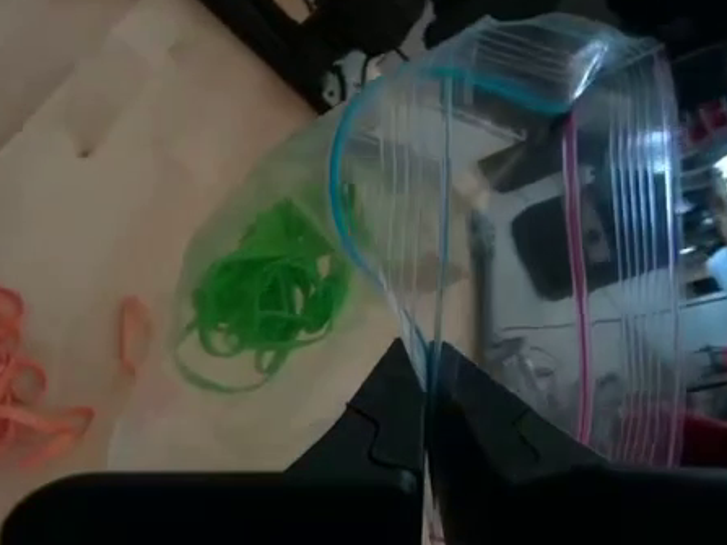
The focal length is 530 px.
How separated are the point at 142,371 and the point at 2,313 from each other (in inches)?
3.46

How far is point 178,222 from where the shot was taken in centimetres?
40.6

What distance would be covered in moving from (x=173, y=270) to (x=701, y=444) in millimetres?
1298

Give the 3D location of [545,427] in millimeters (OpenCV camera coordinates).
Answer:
(23, 20, 66)

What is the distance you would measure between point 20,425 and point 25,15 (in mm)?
286

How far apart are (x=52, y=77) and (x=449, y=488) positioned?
16.17 inches

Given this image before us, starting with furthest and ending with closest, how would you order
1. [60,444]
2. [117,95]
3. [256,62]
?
[256,62], [117,95], [60,444]

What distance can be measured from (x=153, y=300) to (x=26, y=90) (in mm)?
164

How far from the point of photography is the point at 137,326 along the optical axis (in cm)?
35.2

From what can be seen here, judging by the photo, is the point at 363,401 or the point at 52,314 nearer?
the point at 363,401

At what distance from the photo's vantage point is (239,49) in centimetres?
53.9

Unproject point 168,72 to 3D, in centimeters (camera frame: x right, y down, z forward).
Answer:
(-16.9, -17.3, 45.3)

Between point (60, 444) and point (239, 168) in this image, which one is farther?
point (239, 168)

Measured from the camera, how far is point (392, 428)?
0.07 m

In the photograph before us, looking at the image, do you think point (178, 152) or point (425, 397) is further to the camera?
point (178, 152)

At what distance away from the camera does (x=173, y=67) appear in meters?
0.46

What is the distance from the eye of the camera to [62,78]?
1.233ft

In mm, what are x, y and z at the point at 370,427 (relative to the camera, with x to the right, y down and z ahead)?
(1, 20, 68)

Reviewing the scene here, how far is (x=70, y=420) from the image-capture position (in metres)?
0.30

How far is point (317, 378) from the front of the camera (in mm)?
456

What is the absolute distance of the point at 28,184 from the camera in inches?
13.02

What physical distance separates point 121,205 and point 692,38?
35.0 centimetres

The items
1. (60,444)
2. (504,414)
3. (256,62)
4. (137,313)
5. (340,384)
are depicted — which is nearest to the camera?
(504,414)
